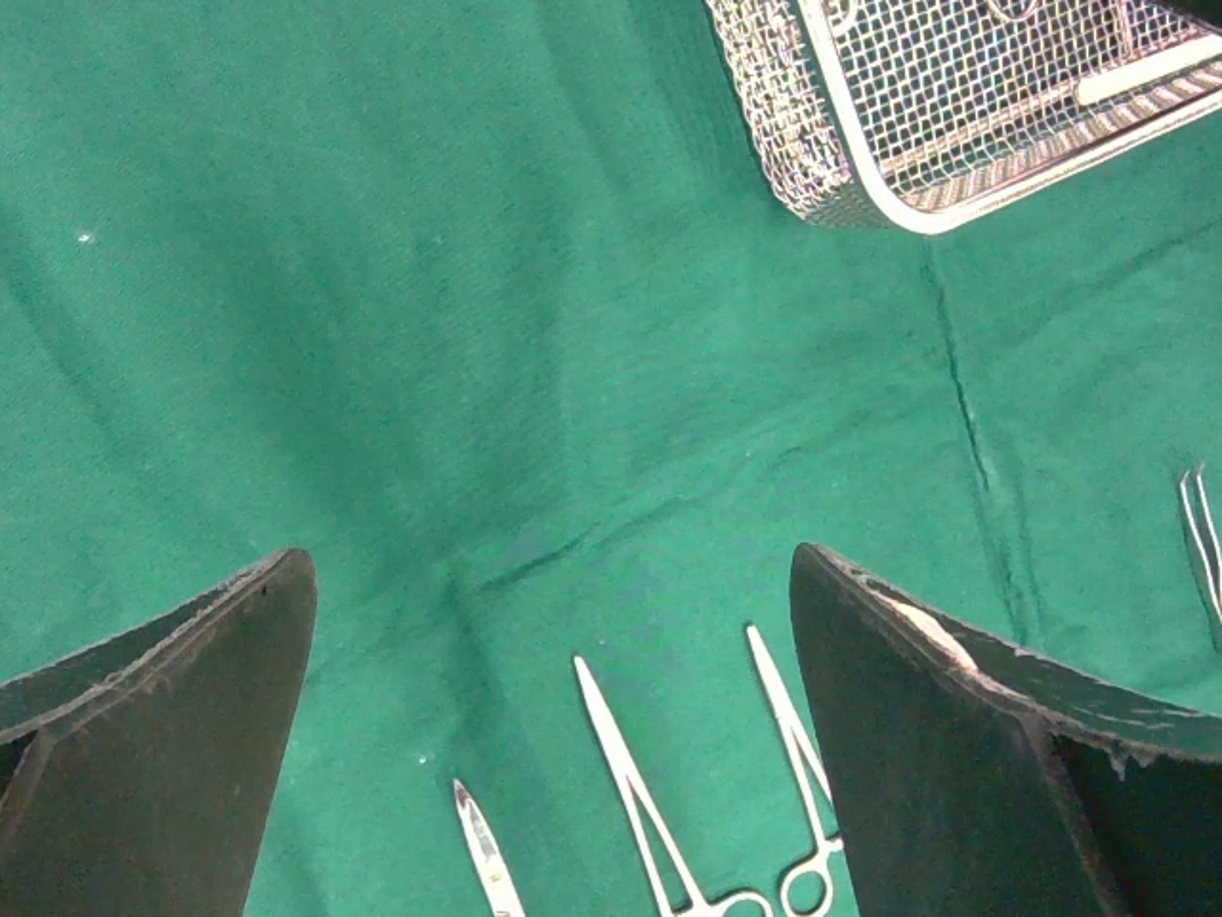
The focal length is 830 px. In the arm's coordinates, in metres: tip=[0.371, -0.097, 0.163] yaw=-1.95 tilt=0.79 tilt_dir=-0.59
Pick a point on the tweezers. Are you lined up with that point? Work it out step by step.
Tweezers: at (1196, 501)
Going straight down, the gripper lands at: (463, 468)
Error right in the picture ~ 0.335 m
Error up in the picture ~ -0.027 m
Picture right, in the arm's axes = (cos(yaw), sin(yaw)) = (cos(-1.95), sin(-1.95)) = (-0.370, -0.929)
Picture up, in the arm's axes = (-sin(yaw), cos(yaw)) = (0.929, -0.370)
Move = error right * picture right + error up * picture up = 0.335 * (-0.370, -0.929) + (-0.027) * (0.929, -0.370) = (-0.149, -0.301) m
Target = tip + move = (0.371, -0.097) + (-0.149, -0.301) = (0.222, -0.398) m
Distance to move = sqrt((-0.149)**2 + (-0.301)**2) = 0.336 m
Lined up (within 0.02 m)? 0.336 >= 0.02, so no
